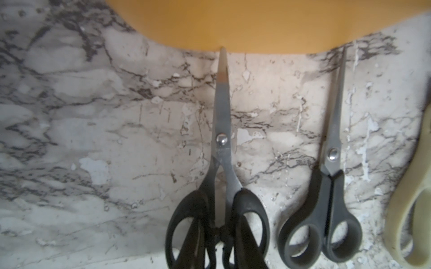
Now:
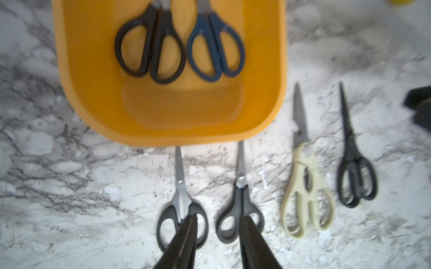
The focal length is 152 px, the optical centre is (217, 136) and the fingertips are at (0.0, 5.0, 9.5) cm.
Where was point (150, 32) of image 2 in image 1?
out of view
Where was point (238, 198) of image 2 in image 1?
[324, 192]
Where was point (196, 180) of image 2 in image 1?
[248, 157]
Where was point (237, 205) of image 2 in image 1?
[322, 205]
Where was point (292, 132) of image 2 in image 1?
[427, 79]
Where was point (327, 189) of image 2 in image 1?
out of view
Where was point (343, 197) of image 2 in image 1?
out of view
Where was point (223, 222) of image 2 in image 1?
[297, 231]
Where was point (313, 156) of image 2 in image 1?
out of view
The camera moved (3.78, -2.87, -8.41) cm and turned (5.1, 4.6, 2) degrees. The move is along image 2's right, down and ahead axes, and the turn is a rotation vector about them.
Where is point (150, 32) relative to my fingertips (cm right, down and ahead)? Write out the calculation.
Same point in image 1: out of view, so can't triangulate
Depth by eye ≈ 15.7 cm
Right of the camera ≈ -6.9 cm
Down from the camera ≈ -10.2 cm
Offset = (right, down, depth) − fingertips = (-6.9, -10.2, 15.7) − (0.0, 5.0, 9.5) = (-6.9, -15.2, 6.2) cm
Is that point where the fingertips would close? no
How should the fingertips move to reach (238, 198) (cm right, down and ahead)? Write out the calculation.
Same point in image 1: (324, 192)
Lens distortion: small
With the camera's turn undone = (324, 192) rotated by (-5.1, -4.6, -2) degrees = (312, 201)
Parallax in x = 312 − 238 = 74 px
Pixels from centre = 312 − 217 = 95 px
Depth = (focal length × move right − pixels from centre × move ahead) ÷ parallax = (152 × 3.78 − 95 × (-8.41)) ÷ 74 = (574.56 − (-798.95)) ÷ 74 = 1373.51 ÷ 74 = 18.6 cm
Right of the camera ≈ 2.5 cm
Down from the camera ≈ 7.0 cm
Offset = (right, down, depth) − fingertips = (2.5, 7.0, 18.6) − (0.0, 5.0, 9.5) = (2.5, 2.0, 9.1) cm
Is that point where the fingertips would close? no
